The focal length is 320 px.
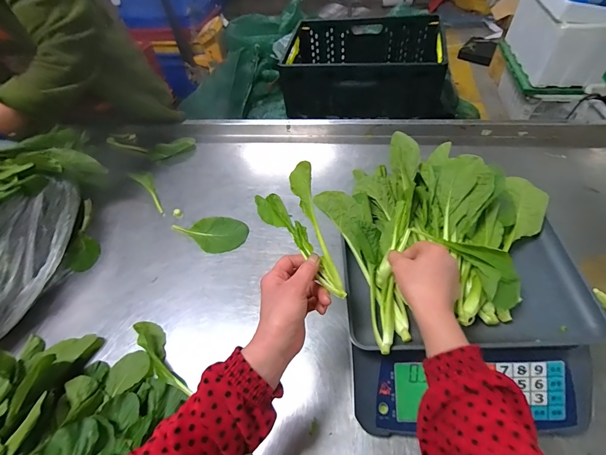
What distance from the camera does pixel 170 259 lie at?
0.688m

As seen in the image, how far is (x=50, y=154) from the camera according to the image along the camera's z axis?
67.1cm

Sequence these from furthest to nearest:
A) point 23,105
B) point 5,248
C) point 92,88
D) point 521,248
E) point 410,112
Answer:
point 410,112 → point 92,88 → point 23,105 → point 5,248 → point 521,248

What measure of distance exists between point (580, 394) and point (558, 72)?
5.838 feet

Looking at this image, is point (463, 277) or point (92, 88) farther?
point (92, 88)

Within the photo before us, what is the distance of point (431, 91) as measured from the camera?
1098mm

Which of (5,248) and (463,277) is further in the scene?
(5,248)

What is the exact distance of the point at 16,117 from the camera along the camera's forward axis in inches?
25.40

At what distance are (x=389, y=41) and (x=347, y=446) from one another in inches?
56.02

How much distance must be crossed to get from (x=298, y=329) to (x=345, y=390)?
0.233 meters

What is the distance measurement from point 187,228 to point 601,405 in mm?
785

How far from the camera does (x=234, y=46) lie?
72.90 inches

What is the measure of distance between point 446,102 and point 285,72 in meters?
0.789

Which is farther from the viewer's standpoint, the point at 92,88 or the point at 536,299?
the point at 92,88

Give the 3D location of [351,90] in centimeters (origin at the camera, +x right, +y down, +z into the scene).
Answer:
(18.2, -51.7, 119.5)

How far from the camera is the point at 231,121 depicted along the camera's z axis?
3.111ft

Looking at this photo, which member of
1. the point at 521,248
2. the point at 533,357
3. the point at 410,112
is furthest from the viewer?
the point at 410,112

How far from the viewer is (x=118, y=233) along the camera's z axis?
742 millimetres

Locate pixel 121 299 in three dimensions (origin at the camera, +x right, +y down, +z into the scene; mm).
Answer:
(-368, 145, 639)

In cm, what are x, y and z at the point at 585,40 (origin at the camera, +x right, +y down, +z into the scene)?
(131.5, -86.9, 147.1)

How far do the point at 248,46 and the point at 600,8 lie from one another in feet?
5.422

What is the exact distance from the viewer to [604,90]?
1.228m

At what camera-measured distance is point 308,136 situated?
2.968 ft
